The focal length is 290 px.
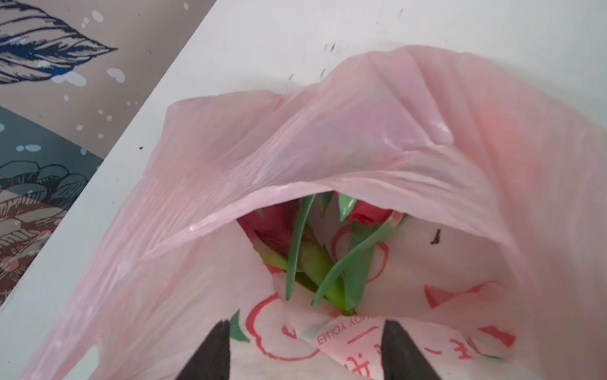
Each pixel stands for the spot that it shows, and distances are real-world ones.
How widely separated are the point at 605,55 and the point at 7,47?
628 millimetres

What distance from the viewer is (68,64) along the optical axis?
0.389 metres

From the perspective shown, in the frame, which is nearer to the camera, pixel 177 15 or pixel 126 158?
pixel 126 158

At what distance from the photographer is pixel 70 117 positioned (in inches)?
16.28

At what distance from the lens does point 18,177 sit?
1.284 ft

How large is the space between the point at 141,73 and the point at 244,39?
0.194 metres

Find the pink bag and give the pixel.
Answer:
[388,127]

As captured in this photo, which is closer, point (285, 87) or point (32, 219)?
point (285, 87)

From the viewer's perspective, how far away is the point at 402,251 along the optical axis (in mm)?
253

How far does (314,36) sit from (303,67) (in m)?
0.047

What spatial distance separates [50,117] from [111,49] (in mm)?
120

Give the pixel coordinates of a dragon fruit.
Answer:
[270, 230]

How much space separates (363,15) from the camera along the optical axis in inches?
14.07

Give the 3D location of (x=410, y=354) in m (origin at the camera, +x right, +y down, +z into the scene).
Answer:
(0.028, 0.039, 0.079)

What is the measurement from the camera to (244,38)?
16.02 inches

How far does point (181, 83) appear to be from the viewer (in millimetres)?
413

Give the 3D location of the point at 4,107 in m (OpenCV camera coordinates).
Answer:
(-0.361, -0.094, 0.353)

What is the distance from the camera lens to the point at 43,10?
1.137ft

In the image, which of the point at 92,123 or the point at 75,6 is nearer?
the point at 75,6
